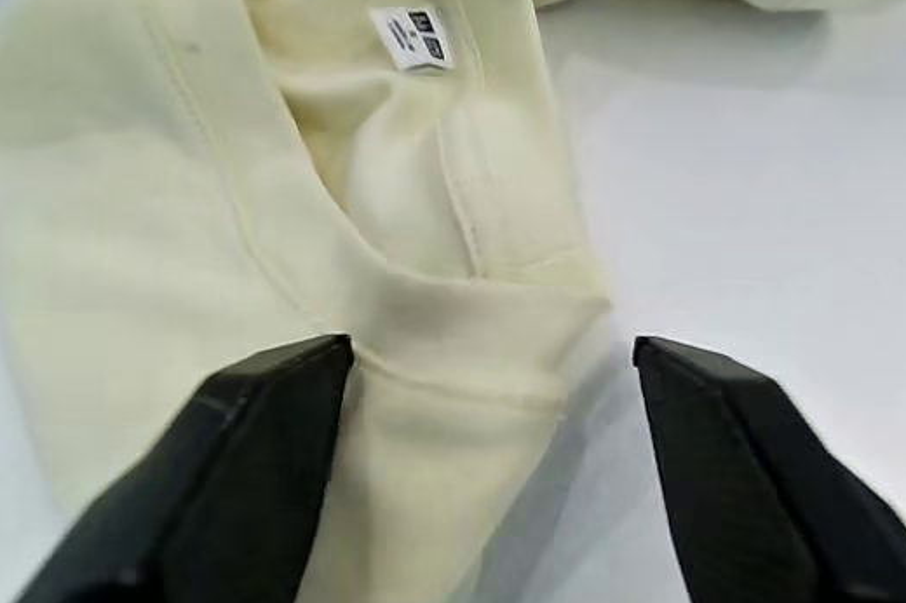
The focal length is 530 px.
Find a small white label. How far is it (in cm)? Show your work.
Location: (408, 35)
Opposite edges: (381, 40), (446, 36)
Span in pixels = sqrt((446 - 381)**2 + (40 - 36)**2) = 65 px
Actual span ~ 1.6 cm
Depth = focal length * actual span / span in pixels = 530 * 1.6 / 65 = 13.0 cm
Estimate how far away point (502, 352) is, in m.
0.095
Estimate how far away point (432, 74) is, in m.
0.129
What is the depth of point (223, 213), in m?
0.119
